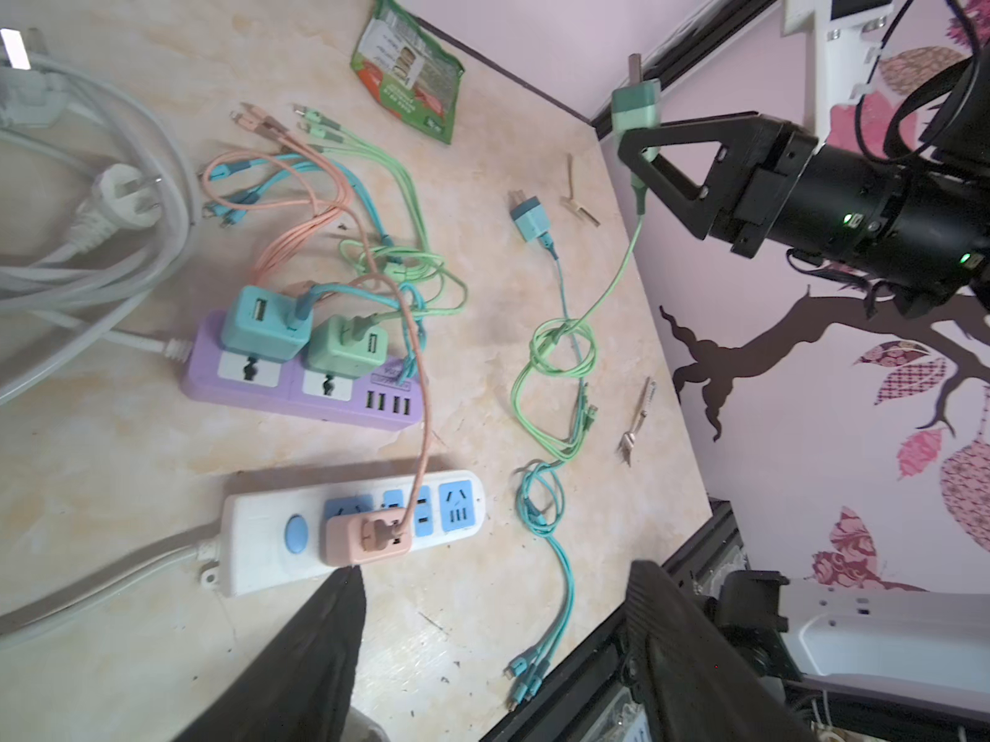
1. From the camera's perspective, should a hand pushing the purple power strip sideways toward the gripper start on its left or right side?
a: left
b: right
a
2. When packing items in order from the camera's right side to its left side, would the gripper be packed before the purple power strip?
a: no
b: yes
b
3. Measuring distance in pixels from the image's bottom edge, which of the purple power strip or the round blue button @ (298, 529) is farther?
a: the round blue button
b: the purple power strip
b
4. Is the teal plug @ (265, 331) closer to the image's left edge than to its right edge?
a: yes
b: no
a
